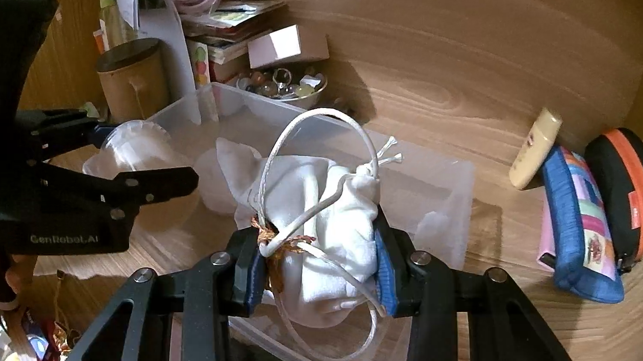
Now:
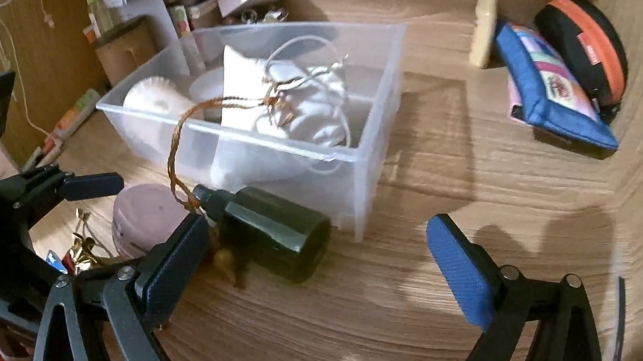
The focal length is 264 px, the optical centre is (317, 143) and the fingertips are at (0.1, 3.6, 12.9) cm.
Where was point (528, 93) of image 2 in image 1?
[567, 258]
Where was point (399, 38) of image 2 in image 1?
[466, 184]
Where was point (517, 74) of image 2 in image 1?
[559, 225]
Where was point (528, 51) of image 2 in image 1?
[577, 199]
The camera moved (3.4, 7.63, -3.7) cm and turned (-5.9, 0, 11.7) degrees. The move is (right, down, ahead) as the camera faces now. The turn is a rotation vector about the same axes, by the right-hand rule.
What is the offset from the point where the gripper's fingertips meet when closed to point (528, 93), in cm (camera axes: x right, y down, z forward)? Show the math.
Same point in image 1: (567, 258)
Lens distortion: too large to triangulate
Depth ≈ 16.4 cm
Right of the camera ≈ 17.6 cm
Down from the camera ≈ -4.2 cm
From the fingertips = (right, down, depth) − fingertips = (17.6, -4.2, 16.4) − (0.1, 3.6, 12.9) = (17.5, -7.8, 3.5) cm
Between the fingers? no
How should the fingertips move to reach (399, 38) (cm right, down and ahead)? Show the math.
Same point in image 1: (466, 184)
Lens distortion: too large to triangulate
Depth ≈ 18.1 cm
Right of the camera ≈ 6.2 cm
Down from the camera ≈ -7.9 cm
From the fingertips = (right, down, depth) − fingertips = (6.2, -7.9, 18.1) − (0.1, 3.6, 12.9) = (6.1, -11.5, 5.2) cm
Between the fingers? no
